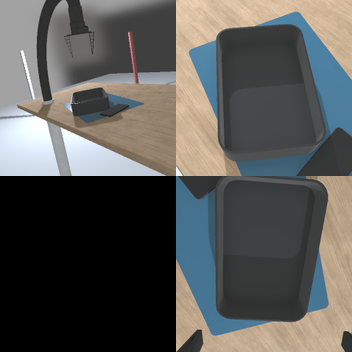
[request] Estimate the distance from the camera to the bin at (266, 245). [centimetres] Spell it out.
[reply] forty-one centimetres
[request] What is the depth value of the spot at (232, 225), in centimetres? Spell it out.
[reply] thirty-nine centimetres
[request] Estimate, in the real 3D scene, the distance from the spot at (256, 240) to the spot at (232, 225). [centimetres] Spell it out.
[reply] six centimetres
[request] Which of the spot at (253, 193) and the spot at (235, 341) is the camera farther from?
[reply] the spot at (235, 341)
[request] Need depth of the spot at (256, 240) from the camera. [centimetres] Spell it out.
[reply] forty centimetres
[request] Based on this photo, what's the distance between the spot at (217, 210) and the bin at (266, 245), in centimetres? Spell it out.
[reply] fourteen centimetres
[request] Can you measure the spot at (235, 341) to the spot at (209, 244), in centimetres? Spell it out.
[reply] twenty-eight centimetres
